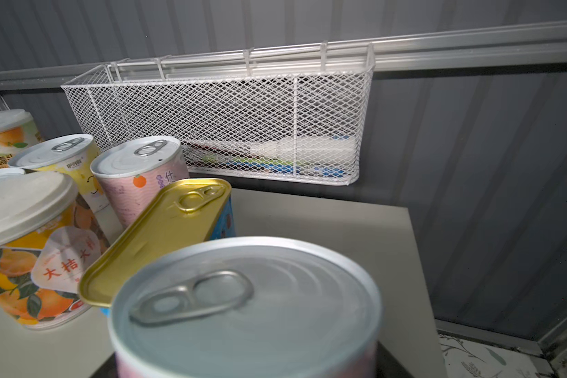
i need the depth for the gold tin located at column 187, row 216
Report lengths in inches. A rough figure will do.
6 inches
how much to nudge the hand left or right for the pink-labelled can located at column 143, row 165
Report lengths in inches. A rough figure will do.
3 inches to the left
How much more must the gripper move forward for its fingers to be level with the pink-labelled can located at column 143, row 165 in inches? A rough figure will do.
5 inches
With respect to the gripper, is the gold tin located at column 187, row 216 located on the left or on the right?
Left
